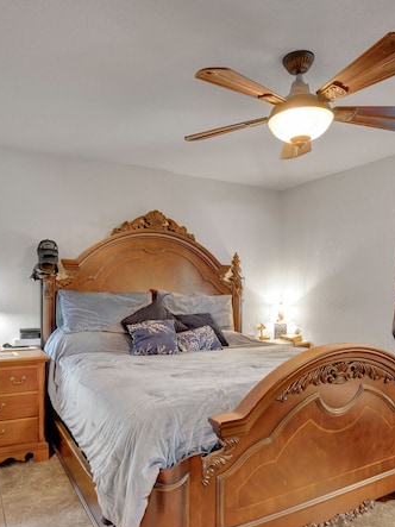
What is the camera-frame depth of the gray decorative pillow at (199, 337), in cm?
334.4
